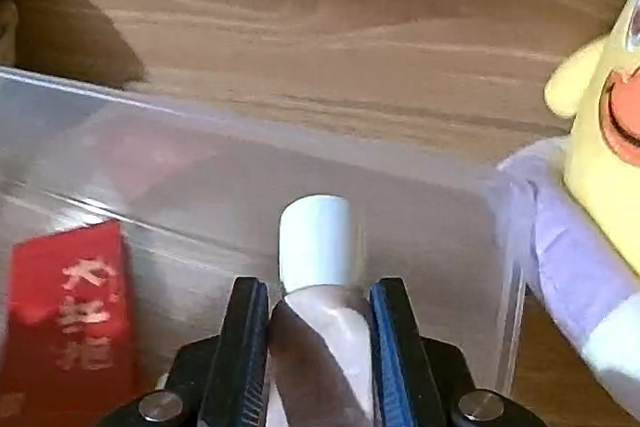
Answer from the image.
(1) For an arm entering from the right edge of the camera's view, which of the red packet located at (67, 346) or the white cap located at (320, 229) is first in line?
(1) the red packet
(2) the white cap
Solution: 2
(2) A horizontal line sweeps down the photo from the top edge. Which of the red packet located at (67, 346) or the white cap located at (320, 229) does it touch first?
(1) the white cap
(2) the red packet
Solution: 1
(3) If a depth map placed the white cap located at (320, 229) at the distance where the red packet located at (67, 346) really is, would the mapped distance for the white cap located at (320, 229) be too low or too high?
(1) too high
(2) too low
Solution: 1
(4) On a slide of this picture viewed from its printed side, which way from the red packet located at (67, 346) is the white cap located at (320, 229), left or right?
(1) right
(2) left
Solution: 1
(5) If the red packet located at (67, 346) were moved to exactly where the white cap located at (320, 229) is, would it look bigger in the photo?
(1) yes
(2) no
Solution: 1
